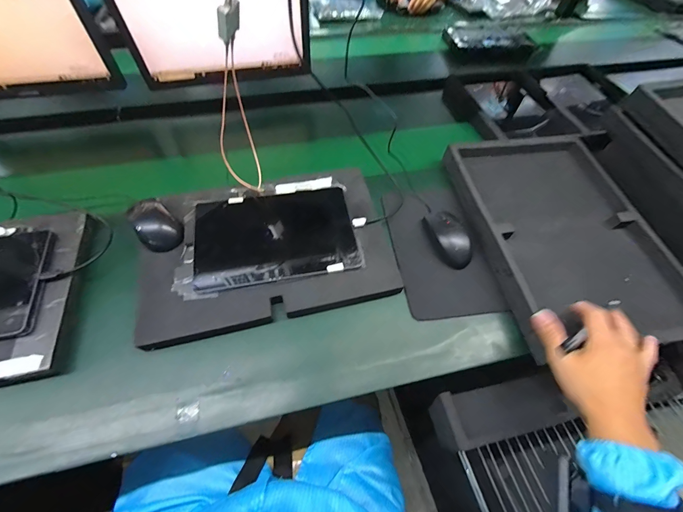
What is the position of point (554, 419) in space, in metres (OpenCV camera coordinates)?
(0.345, 0.266, 0.500)

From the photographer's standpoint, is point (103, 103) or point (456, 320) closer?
point (456, 320)

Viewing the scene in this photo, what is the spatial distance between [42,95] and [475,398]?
1.049 meters

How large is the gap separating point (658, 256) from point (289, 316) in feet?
2.036

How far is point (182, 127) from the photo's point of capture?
0.757 meters

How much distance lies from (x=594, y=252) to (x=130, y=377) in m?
0.751

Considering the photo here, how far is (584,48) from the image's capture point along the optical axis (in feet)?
3.463

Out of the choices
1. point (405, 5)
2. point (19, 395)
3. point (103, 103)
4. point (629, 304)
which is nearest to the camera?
point (19, 395)

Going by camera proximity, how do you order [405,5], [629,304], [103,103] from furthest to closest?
1. [405,5]
2. [103,103]
3. [629,304]

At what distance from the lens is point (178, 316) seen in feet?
1.421

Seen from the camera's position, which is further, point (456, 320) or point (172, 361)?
point (456, 320)

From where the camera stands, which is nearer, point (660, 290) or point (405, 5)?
point (660, 290)

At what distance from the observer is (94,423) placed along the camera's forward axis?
1.262 feet

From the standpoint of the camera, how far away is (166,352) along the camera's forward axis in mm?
432

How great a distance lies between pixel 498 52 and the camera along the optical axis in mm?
926

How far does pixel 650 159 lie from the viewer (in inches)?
21.66

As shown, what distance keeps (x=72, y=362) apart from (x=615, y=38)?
65.36 inches

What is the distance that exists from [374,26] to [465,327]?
1.063 m

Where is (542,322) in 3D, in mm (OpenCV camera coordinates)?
(264, 87, 406)

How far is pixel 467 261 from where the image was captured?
51.5 centimetres

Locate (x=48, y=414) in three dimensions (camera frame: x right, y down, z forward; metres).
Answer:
(-0.362, 0.196, 0.381)

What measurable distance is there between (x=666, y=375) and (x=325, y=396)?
59.3 cm

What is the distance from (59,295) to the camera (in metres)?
0.433
